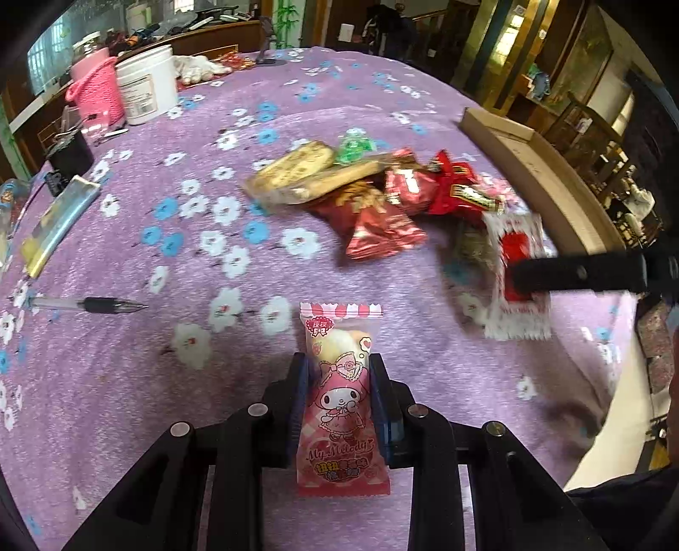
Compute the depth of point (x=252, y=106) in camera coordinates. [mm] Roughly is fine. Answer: 251
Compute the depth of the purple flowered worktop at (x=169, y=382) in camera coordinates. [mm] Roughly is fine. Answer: 112
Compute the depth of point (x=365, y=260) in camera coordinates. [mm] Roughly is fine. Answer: 165
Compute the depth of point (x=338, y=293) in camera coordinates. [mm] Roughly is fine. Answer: 152
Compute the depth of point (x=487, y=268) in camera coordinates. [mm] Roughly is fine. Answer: 180
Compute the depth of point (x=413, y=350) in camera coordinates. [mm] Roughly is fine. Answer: 140
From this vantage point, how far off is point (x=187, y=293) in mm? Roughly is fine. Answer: 137
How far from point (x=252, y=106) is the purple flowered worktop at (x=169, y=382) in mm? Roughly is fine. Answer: 312
